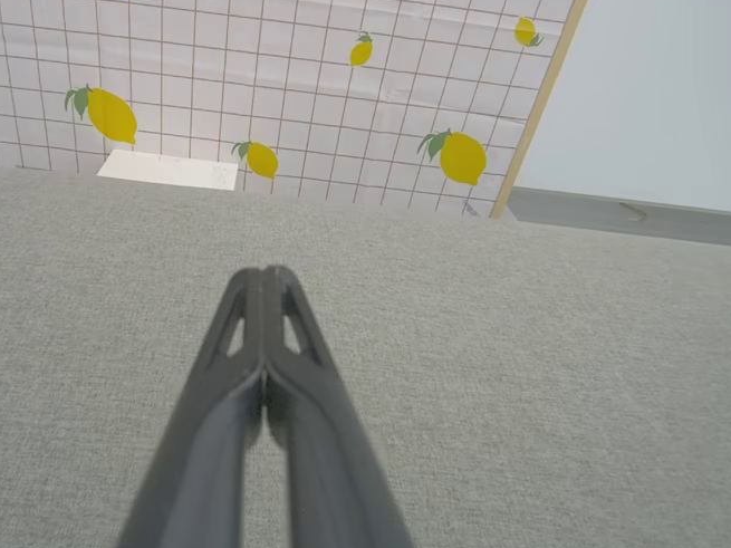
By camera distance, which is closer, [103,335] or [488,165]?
[103,335]

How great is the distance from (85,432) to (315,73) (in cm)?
73.1

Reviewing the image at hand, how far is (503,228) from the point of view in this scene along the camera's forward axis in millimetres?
453

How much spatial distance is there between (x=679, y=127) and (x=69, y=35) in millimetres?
1152

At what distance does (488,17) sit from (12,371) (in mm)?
808

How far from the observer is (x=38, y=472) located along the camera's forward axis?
18.9 centimetres

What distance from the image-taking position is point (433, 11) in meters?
0.807

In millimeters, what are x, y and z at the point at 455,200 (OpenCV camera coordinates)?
(153, -131, 997)

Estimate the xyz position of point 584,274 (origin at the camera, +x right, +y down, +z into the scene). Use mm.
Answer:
(145, -1, 406)

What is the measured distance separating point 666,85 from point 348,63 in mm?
664

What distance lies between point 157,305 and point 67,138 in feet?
2.351

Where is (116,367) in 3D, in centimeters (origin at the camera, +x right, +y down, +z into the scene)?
(-11.3, 4.4, 23.5)

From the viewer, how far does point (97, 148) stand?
847 millimetres

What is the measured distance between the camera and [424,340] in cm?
30.2

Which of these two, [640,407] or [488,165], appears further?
[488,165]

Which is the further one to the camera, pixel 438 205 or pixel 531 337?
pixel 438 205

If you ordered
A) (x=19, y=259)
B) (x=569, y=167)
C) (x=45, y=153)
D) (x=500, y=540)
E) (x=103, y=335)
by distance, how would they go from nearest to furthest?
1. (x=500, y=540)
2. (x=103, y=335)
3. (x=19, y=259)
4. (x=45, y=153)
5. (x=569, y=167)

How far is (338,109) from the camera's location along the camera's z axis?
0.873m

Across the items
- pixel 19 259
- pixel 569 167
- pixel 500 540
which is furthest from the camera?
pixel 569 167

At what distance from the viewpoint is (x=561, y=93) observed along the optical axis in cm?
110.7

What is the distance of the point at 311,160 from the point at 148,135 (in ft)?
0.915

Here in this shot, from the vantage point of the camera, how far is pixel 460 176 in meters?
0.980

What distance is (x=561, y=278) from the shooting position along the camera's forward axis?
0.393 meters
